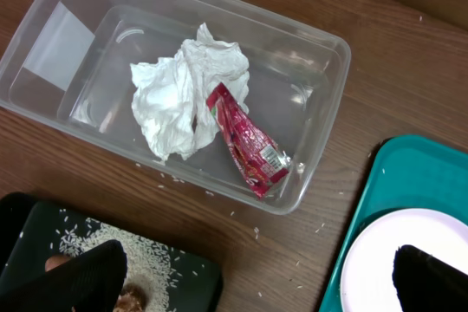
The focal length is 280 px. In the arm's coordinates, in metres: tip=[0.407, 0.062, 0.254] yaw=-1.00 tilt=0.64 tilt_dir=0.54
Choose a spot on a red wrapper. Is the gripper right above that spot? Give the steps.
Red wrapper: pixel (261, 161)
Where the gripper would land: (254, 222)
Offset right in the image: about 0.007 m
Offset up in the image: about 0.074 m
Image right, in the arm's axes = (cos(yaw), sin(yaw)) = (cos(-1.00), sin(-1.00)) = (0.540, -0.841)
Image up, in the arm's axes = (-sin(yaw), cos(yaw)) = (0.841, 0.540)
Move = offset right * image right + offset up * image up = 0.007 * (0.540, -0.841) + 0.074 * (0.841, 0.540) = (0.066, 0.034) m
Goal = tip + move = (0.407, 0.062) + (0.066, 0.034) = (0.473, 0.096) m
Length of the move = sqrt(0.066^2 + 0.034^2) = 0.074 m
Lined up (within 0.02 m)? 0.074 >= 0.02, so no
